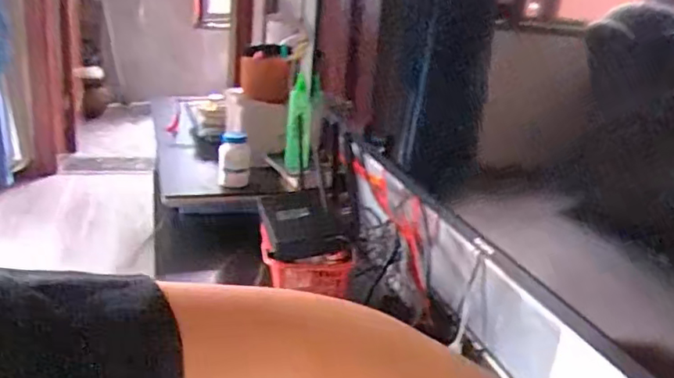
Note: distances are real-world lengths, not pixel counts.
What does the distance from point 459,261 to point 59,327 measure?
67.4cm

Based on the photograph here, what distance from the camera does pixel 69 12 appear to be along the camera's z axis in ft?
7.88

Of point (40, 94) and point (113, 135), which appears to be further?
point (113, 135)

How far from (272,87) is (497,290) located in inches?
29.21

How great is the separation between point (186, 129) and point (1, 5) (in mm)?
943

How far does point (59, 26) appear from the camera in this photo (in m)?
2.40

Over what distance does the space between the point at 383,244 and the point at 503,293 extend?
0.876 ft

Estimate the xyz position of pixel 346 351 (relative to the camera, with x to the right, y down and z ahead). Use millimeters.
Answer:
(4, 74, 266)

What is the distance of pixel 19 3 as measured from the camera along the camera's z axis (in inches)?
89.52

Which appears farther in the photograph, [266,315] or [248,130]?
[248,130]

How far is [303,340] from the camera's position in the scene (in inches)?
10.27

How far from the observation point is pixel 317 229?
3.040 feet

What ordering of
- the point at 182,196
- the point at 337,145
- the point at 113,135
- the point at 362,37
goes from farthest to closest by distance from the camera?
the point at 113,135
the point at 362,37
the point at 337,145
the point at 182,196

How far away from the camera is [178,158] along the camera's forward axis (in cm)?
134.4

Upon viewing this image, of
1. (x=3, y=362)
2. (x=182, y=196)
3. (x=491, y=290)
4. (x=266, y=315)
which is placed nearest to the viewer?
(x=3, y=362)

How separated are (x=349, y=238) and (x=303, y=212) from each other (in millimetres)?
89

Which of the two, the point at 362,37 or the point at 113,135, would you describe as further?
the point at 113,135

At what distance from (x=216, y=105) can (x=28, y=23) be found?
135.4cm

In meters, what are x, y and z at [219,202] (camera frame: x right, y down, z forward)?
(-0.236, 0.027, 1.168)

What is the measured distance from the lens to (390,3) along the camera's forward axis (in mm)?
1707

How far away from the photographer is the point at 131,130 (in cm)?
266.4

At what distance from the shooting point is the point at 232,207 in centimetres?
119.7

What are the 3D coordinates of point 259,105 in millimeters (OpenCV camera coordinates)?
(-179, -195, 1352)
